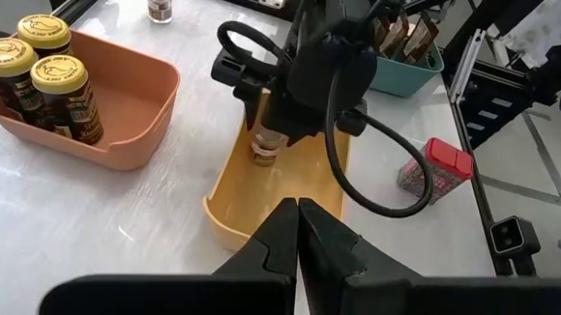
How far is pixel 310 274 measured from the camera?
0.083 meters

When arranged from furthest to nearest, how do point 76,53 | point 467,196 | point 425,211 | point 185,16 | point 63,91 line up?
point 185,16, point 467,196, point 425,211, point 76,53, point 63,91

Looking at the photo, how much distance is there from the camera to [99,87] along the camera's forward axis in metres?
0.440

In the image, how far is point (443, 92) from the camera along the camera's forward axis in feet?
2.238

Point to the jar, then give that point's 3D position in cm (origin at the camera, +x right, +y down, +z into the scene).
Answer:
(266, 147), at (-1.9, -1.3, 41.0)

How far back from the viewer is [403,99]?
2.069 ft

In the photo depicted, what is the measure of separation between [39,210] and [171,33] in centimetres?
37.3

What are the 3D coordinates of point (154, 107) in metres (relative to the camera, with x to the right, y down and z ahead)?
(-0.182, -0.072, 0.445)

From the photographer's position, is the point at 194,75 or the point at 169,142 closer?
the point at 169,142

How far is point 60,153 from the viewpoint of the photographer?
1.238 ft

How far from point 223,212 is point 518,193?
6.927 feet

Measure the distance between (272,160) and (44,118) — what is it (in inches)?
11.27

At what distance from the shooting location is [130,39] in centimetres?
52.8

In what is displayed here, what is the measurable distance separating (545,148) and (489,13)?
7.122 feet

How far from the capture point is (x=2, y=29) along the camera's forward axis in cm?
156.9

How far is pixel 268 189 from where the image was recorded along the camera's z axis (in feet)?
1.388

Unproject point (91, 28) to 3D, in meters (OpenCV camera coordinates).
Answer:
(-0.322, -0.220, 0.519)

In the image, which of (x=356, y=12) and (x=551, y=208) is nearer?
(x=356, y=12)
